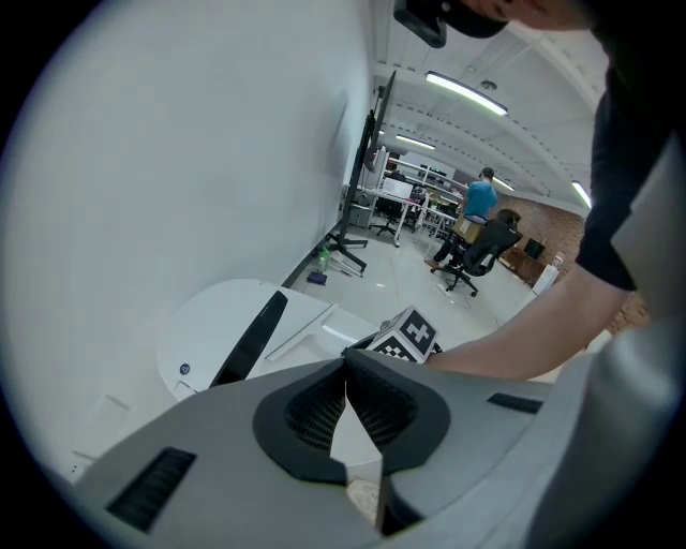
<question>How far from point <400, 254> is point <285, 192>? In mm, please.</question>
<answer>1835</answer>
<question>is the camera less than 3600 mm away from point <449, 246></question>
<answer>Yes.</answer>
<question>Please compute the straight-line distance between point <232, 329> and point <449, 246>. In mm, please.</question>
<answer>2169</answer>
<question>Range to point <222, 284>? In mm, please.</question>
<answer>388</answer>
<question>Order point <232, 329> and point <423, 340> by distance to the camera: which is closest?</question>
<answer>point <423, 340></answer>
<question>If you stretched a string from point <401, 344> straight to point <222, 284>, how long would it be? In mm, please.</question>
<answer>461</answer>
